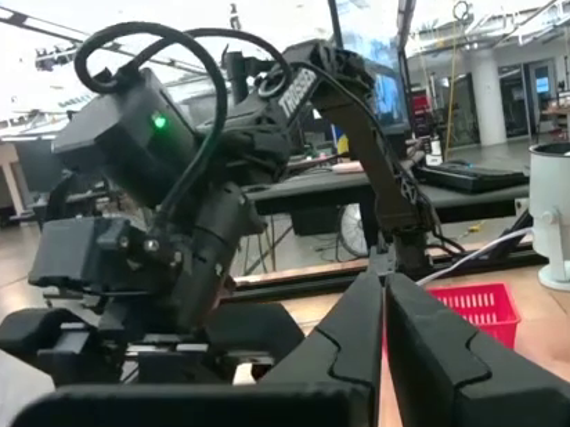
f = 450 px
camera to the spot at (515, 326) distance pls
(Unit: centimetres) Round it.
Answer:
46 cm
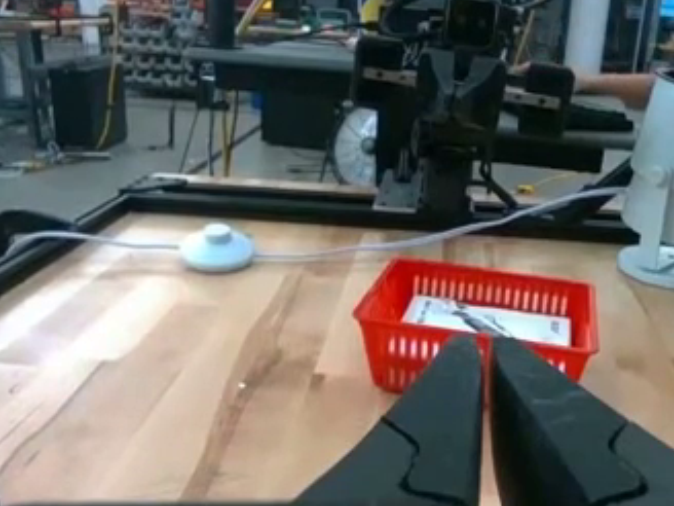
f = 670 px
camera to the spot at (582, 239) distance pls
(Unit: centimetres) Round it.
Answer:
74 cm
